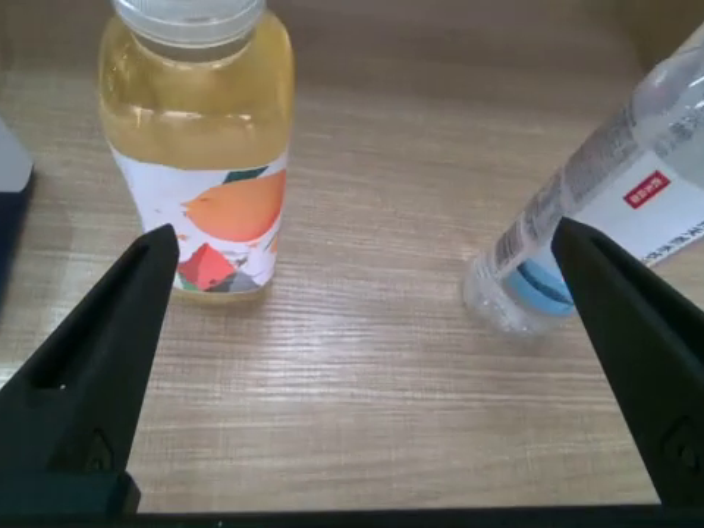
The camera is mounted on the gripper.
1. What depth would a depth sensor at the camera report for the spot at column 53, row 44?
About 0.328 metres
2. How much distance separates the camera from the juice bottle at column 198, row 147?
About 0.154 metres
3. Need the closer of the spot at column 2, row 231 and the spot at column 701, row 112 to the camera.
The spot at column 701, row 112
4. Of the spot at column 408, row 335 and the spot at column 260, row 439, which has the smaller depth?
The spot at column 260, row 439
